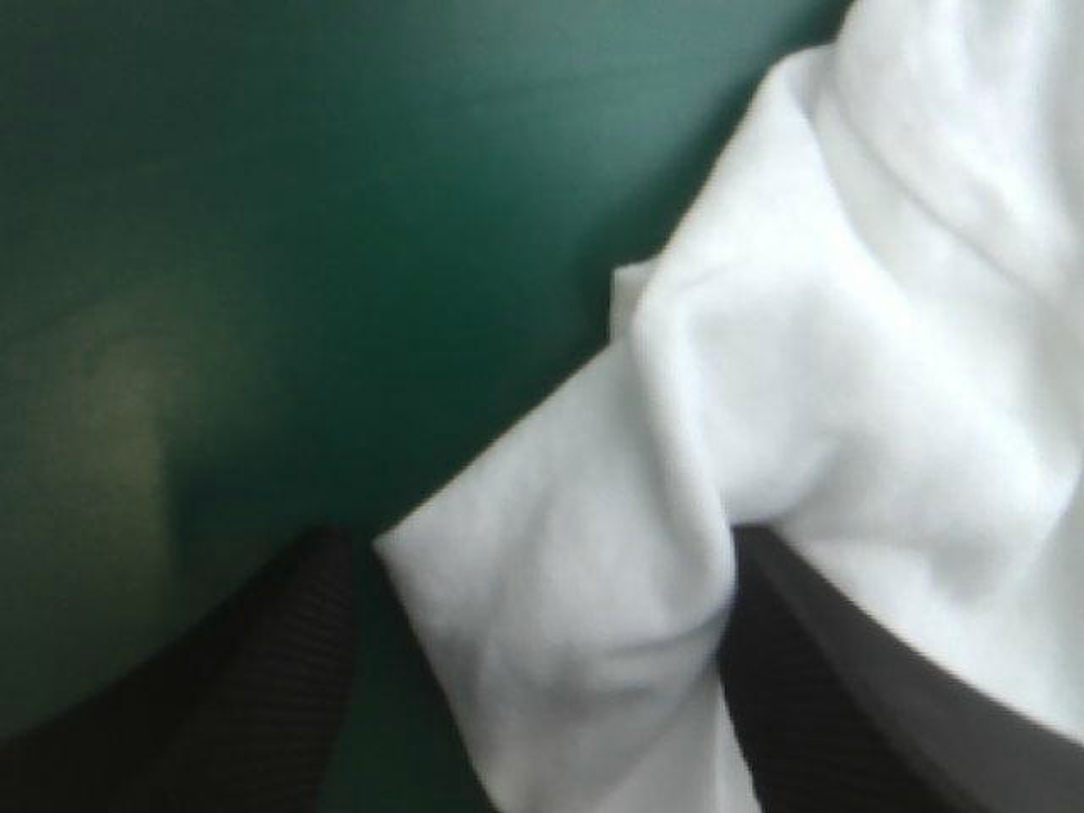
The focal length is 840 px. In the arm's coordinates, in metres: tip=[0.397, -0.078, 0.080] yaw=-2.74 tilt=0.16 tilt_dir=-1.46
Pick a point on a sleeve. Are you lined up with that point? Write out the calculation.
Sleeve: at (576, 629)
Where the gripper would land: (546, 584)
Error right in the picture ≈ 0.003 m
Error up in the picture ≈ 0.000 m
Picture right, in the arm's axes = (cos(yaw), sin(yaw)) = (cos(-2.74), sin(-2.74)) = (-0.920, -0.391)
Picture up, in the arm's axes = (-sin(yaw), cos(yaw)) = (0.391, -0.920)
Move = error right × picture right + error up × picture up = 0.003 × (-0.920, -0.391) + 0.000 × (0.391, -0.920) = (-0.003, -0.001) m
Target = tip + move = (0.397, -0.078) + (-0.003, -0.001) = (0.394, -0.079) m
Distance to move = √((-0.003)² + (-0.001)²) = 0.003 m
Lined up (within 0.02 m)? 0.003 < 0.02, so yes
